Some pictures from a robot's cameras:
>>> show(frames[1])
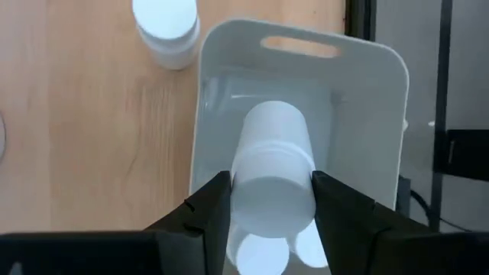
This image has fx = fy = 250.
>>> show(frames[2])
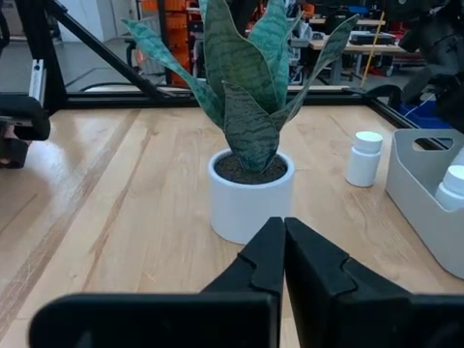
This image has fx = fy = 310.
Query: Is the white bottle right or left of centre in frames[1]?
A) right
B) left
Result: B)
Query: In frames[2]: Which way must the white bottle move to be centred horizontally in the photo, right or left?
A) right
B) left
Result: B)
